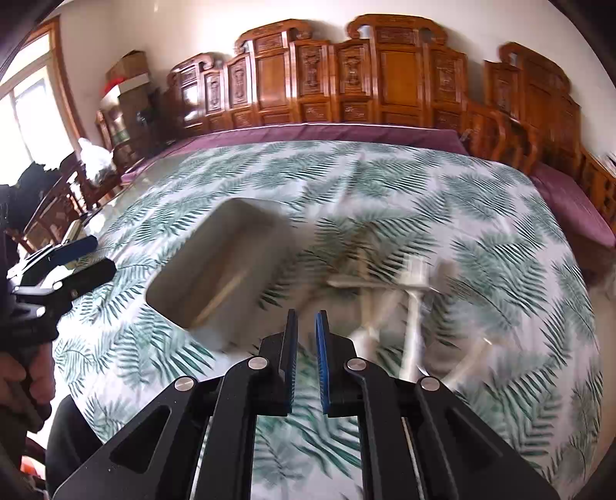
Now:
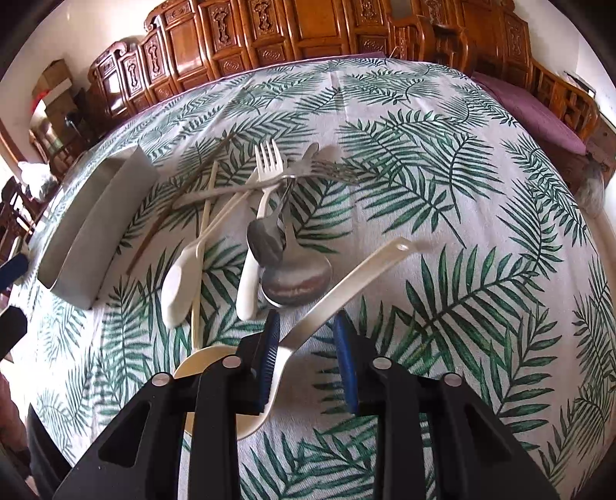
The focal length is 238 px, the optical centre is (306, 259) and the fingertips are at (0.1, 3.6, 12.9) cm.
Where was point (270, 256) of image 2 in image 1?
[426, 347]
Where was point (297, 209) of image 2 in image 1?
[433, 313]
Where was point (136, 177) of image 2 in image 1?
[284, 239]
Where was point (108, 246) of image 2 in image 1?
[252, 299]
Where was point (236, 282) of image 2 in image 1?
[397, 360]
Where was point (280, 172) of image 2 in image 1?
[426, 285]
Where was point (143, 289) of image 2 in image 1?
[306, 352]
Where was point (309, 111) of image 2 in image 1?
[429, 217]
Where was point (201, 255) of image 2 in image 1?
[379, 339]
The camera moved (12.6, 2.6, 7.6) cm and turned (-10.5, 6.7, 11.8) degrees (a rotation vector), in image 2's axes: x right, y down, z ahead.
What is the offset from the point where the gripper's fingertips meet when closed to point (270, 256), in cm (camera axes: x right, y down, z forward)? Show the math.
In image 1: (426, 347)
Lens distortion: too large to triangulate
Estimated depth ≈ 14.7 cm
Right of the camera = (x - centre x) * depth / focal length = (270 - 306) * 14.7 / 238 = -2.2 cm
Down from the camera = (y - centre y) * depth / focal length = (256 - 259) * 14.7 / 238 = -0.2 cm
Offset = (right, down, depth) - fingertips = (-2.2, -0.2, 14.7) - (0.1, 3.6, 12.9) = (-2.3, -3.8, 1.8) cm
Between the fingers? no
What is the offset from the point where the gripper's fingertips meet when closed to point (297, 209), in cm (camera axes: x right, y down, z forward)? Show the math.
In image 1: (433, 313)
Lens distortion: too large to triangulate
Estimated depth ≈ 17.8 cm
Right of the camera = (x - centre x) * depth / focal length = (297 - 306) * 17.8 / 238 = -0.7 cm
Down from the camera = (y - centre y) * depth / focal length = (209 - 259) * 17.8 / 238 = -3.7 cm
Offset = (right, down, depth) - fingertips = (-0.7, -3.7, 17.8) - (0.1, 3.6, 12.9) = (-0.8, -7.3, 4.9) cm
Between the fingers? no
